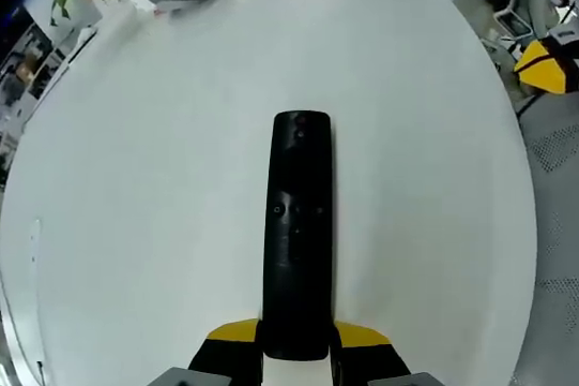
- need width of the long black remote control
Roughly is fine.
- Approximately 4 centimetres.
